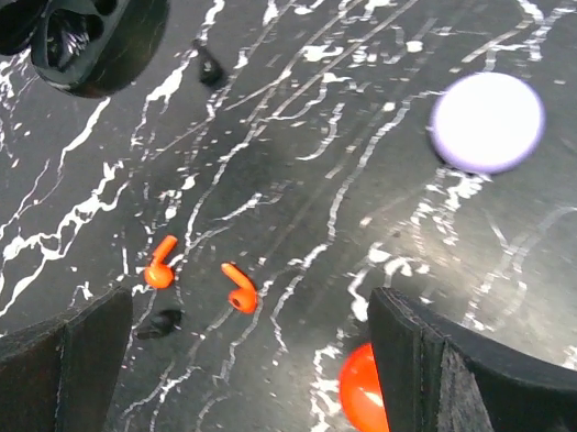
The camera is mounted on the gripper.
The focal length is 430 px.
What is the depth gap between the gripper fingertips and the lilac puck at (488, 120), along the approach direction only, in cm? Round it.
9 centimeters
How far must the arm move sideways so the gripper is aligned with the lilac puck at (488, 120), in cm? Round it.
right by 11 centimeters
